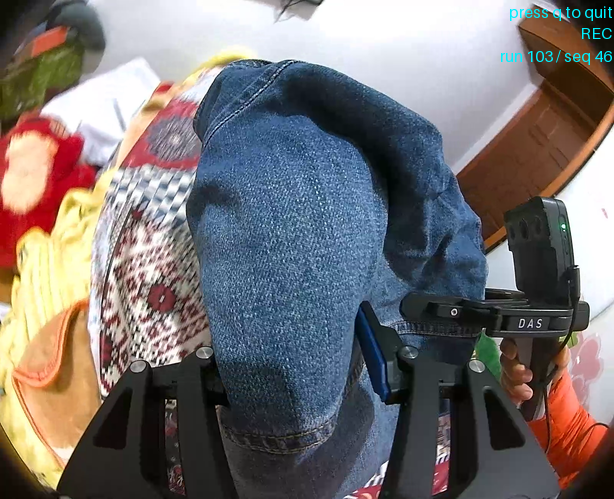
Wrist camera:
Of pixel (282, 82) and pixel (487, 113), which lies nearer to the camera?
pixel (282, 82)

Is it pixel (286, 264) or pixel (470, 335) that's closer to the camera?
pixel (286, 264)

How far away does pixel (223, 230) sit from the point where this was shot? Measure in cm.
8.1 cm

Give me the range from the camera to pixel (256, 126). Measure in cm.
8.9 cm

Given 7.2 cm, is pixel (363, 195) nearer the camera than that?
no

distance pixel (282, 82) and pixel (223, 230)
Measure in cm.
7.0 cm

